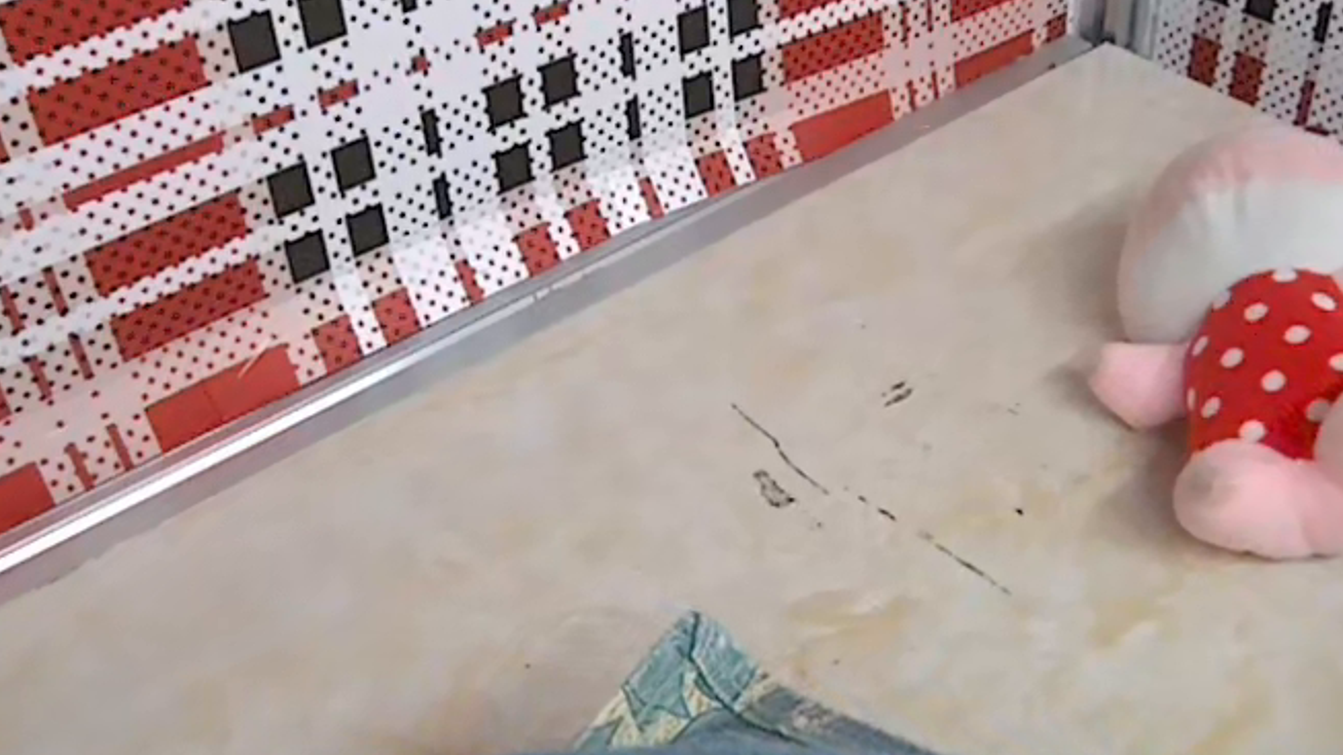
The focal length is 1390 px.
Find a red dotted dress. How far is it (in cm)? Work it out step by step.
Pixel: (1286, 342)
Endpoints: (1208, 315), (1323, 418)
Apparent size = √((1323 - 1208)² + (418 - 315)²) = 154 px
True size ≈ 5.4 cm
Distance from the camera = focal length × true size / apparent size = 1390 × 5.4 / 154 = 48.7 cm
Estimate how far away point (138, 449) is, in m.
0.617
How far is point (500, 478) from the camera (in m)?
0.572
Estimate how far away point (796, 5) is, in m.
0.735
